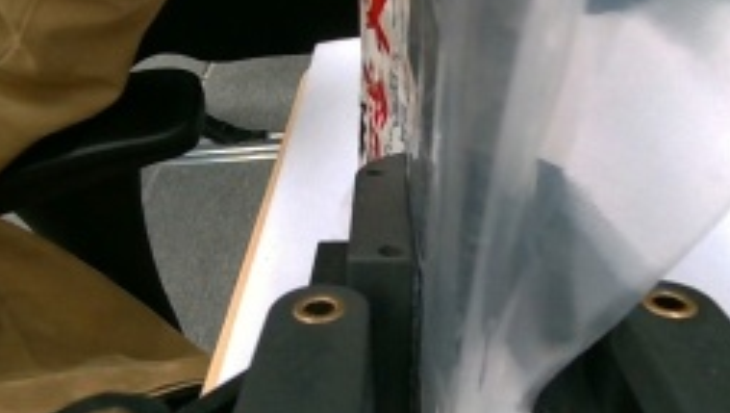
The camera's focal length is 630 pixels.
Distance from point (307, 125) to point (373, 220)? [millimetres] Straight line: 286 mm.
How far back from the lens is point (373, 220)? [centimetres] The camera is 9.1 cm from point (373, 220).
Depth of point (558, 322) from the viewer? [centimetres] That's 7.5 cm.
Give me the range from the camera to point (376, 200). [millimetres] Close to 97 mm.
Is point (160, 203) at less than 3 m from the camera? yep
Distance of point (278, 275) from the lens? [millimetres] Roughly 301 mm from the viewpoint.
